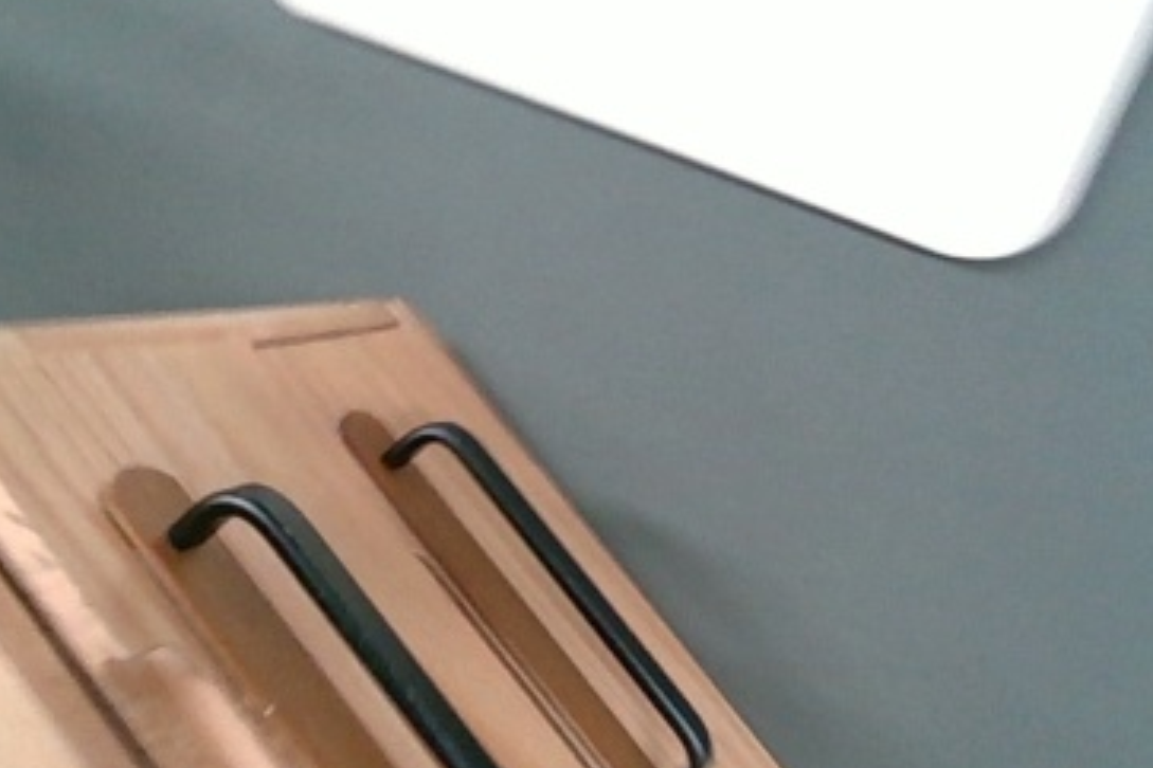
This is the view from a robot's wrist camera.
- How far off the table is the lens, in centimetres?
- The camera is at 55.5 centimetres.
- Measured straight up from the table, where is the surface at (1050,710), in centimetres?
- Its height is 0.0 centimetres.
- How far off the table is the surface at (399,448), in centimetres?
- It's 15.7 centimetres up.
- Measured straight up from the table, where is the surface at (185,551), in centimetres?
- It's 30.3 centimetres up.
